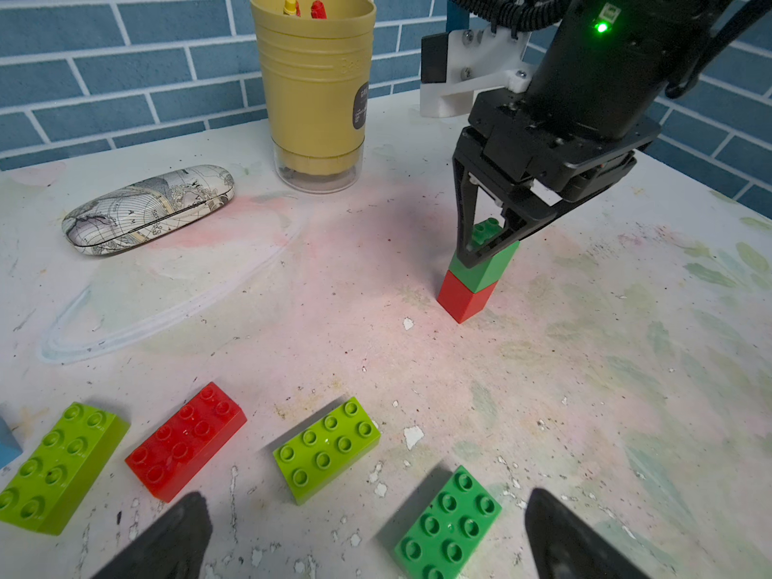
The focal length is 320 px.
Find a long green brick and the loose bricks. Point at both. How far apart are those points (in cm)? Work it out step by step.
Long green brick: pixel (446, 526), depth ≈ 18.7 cm
Loose bricks: pixel (185, 441), depth ≈ 20.5 cm
Offset across the image ≈ 16.5 cm
Depth offset = 20.5 − 18.7 = 1.8 cm
Straight-line distance = √(offset across the image² + depth offset²) = √(16.5² + 1.8²) = 16.6 cm
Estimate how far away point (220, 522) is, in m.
0.198
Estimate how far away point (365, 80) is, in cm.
32.9
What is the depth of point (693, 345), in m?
0.304
